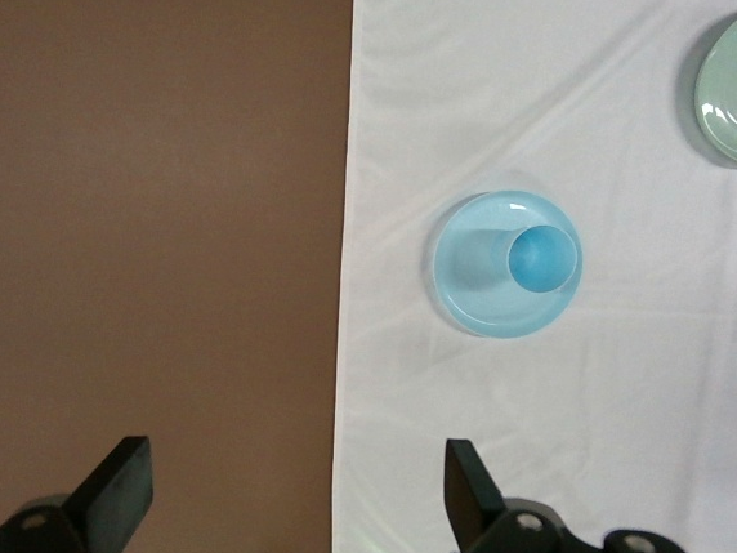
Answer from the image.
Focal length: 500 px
> To tow the cloth at pixel 535,79 further from the centre of the photo, which side of it should the rope be tied to, left or right?
Right
> Between saying the blue plate at pixel 500,311 is on the photo's right and saying it is on the photo's left, which is accurate, the first or the second?
The first
